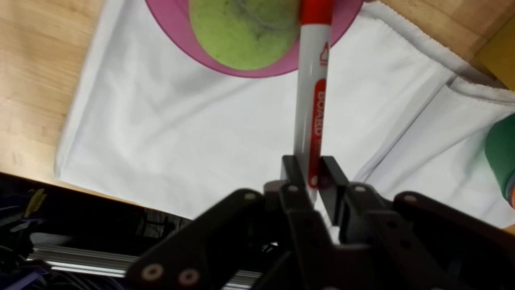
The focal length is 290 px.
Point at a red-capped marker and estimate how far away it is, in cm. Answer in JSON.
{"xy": [312, 81], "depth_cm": 15.1}
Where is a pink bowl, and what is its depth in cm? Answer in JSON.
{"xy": [172, 20], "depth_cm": 16.9}
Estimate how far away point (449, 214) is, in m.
0.110
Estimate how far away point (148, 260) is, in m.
0.084
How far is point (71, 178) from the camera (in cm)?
31.3
